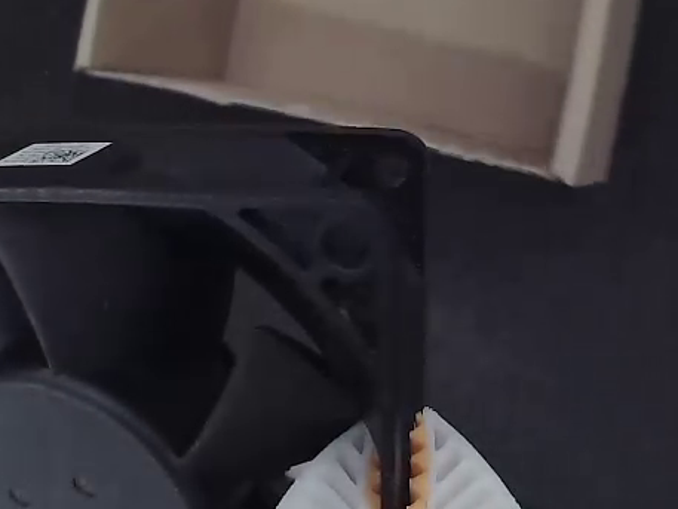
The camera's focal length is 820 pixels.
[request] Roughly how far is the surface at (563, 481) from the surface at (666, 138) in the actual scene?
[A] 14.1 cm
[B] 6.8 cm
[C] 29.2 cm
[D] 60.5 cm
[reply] [A]
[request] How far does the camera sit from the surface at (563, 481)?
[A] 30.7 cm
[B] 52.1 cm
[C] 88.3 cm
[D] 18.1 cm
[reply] [A]
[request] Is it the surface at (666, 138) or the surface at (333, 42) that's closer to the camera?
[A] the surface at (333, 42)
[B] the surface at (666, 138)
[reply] [B]
